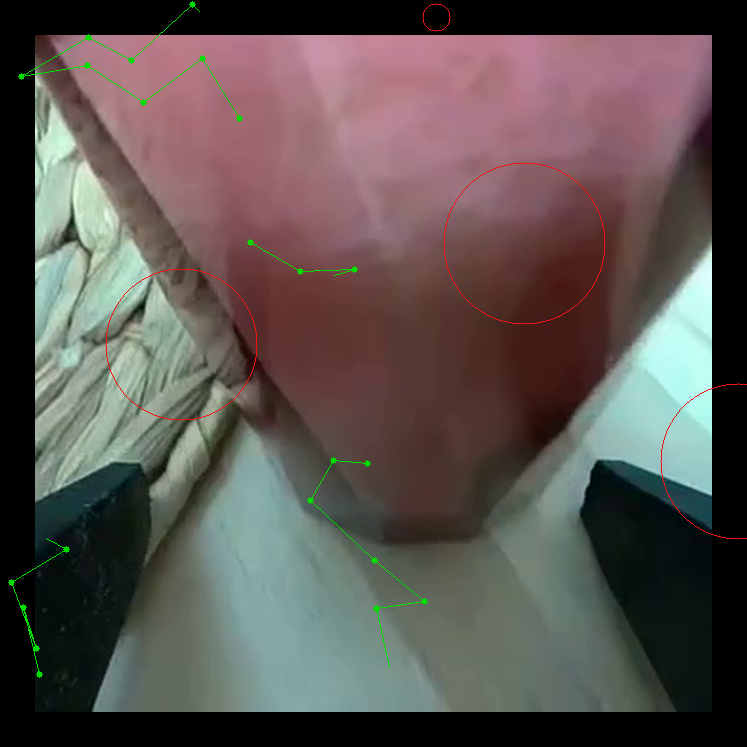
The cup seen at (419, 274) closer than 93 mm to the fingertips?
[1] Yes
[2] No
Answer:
1
